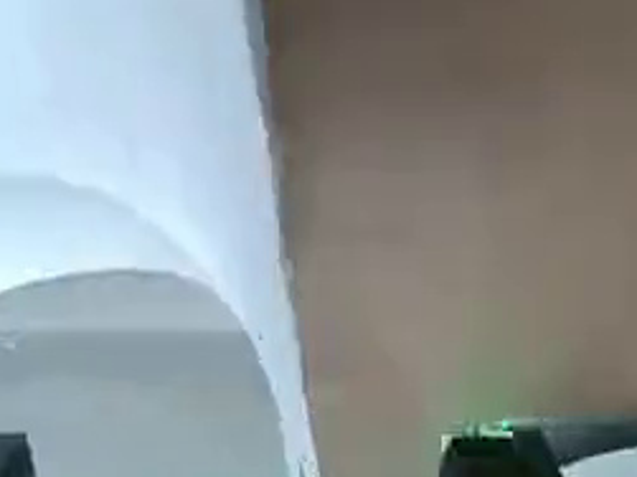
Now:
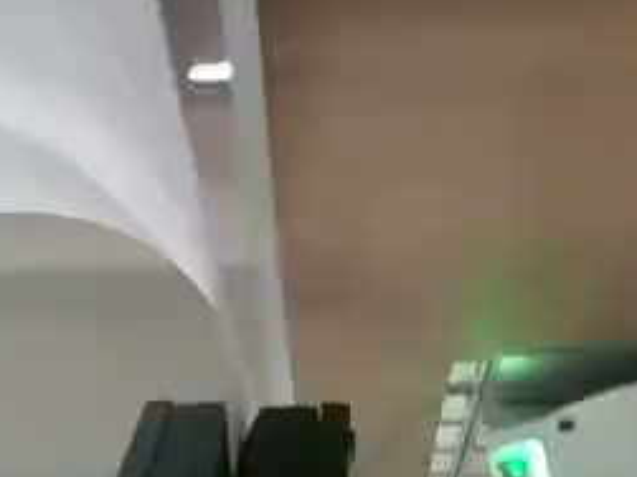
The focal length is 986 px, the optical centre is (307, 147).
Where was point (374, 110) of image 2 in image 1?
[364, 193]
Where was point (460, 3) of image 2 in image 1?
[421, 109]
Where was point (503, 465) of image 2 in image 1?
out of view
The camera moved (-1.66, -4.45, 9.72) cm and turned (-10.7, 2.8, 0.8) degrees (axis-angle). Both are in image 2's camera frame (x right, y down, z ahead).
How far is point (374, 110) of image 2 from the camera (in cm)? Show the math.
Same point in image 1: (364, 193)
Lens distortion: small
Corrected for the turn = (364, 193) rotated by (10.7, -2.8, -0.8) degrees = (315, 7)
Parallax in y = 7 − 110 = -103 px
Pixels from centre = 7 − 147 = -140 px
Depth = (focal length × move down − pixels from centre × move ahead) ÷ parallax = (986 × (-4.45) − (-140) × 9.72) ÷ (-103) = (-4387.7 − (-1360.8)) ÷ (-103) = -3026.9 ÷ (-103) = 29.4 cm
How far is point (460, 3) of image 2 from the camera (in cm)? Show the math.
Same point in image 1: (421, 109)
Lens distortion: small
Corrected for the turn = (421, 109) rotated by (10.7, -2.8, -0.8) degrees = (373, -80)
Parallax in x = 373 − 460 = -87 px
Pixels from centre = 373 − 307 = 66 px
Depth = (focal length × move right − pixels from centre × move ahead) ÷ parallax = (986 × (-1.66) − 66 × 9.72) ÷ (-87) = (-1636.76 − 641.52) ÷ (-87) = -2278.28 ÷ (-87) = 26.2 cm
